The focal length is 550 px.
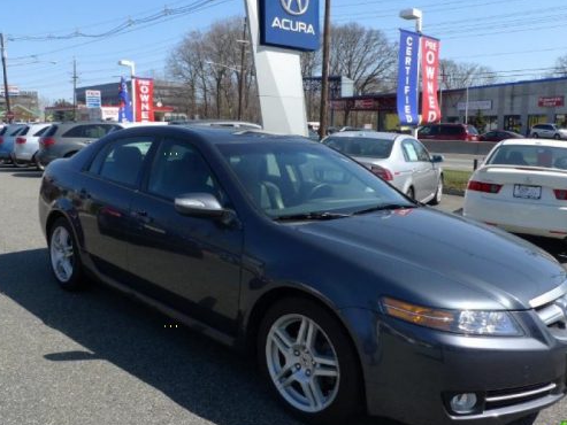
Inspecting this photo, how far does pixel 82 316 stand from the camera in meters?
4.58

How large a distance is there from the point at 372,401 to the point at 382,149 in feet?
23.9

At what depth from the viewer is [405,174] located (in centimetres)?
944

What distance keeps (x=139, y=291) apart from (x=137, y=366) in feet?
2.11

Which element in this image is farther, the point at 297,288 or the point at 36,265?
the point at 36,265

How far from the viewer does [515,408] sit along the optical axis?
2613mm

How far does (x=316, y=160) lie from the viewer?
418cm

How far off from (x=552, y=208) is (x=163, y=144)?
4904 mm

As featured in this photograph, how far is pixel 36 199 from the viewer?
1195 centimetres

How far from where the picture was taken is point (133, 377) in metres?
3.54

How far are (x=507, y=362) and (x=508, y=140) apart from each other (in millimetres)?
6696

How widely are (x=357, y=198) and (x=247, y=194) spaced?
868mm

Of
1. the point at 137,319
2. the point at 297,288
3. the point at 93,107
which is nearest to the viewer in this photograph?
the point at 297,288

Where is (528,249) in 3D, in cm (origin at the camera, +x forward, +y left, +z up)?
(344, -155, -24)

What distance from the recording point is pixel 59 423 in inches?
119

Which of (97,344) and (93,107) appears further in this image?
(93,107)

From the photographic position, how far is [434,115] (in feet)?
54.0

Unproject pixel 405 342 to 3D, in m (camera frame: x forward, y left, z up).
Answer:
(2.57, -0.57, -0.61)

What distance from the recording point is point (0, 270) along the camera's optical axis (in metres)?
6.02

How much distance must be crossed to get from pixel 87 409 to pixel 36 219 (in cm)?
677

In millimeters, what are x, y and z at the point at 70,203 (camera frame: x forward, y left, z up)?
(4990, 1894, 79)

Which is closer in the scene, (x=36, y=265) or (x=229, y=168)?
(x=229, y=168)

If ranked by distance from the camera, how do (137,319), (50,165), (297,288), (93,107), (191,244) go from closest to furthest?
(297,288), (191,244), (137,319), (50,165), (93,107)
